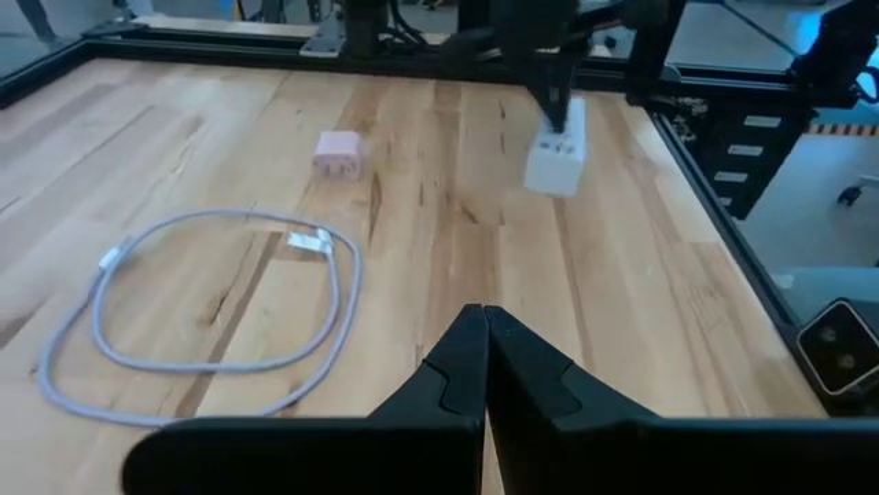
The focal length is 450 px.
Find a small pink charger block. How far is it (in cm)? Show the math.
Pixel: (337, 160)
Opposite edges: (317, 150), (363, 156)
Size in pixels = √((363 − 317)² + (156 − 150)²) = 46 px
True size ≈ 4.3 cm
Distance from the camera = focal length × true size / size in pixels = 450 × 4.3 / 46 = 42.1 cm
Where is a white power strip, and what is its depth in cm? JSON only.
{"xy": [559, 150], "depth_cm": 39.6}
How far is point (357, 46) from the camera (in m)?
0.579
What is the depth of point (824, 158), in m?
1.862
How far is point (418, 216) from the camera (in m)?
0.396
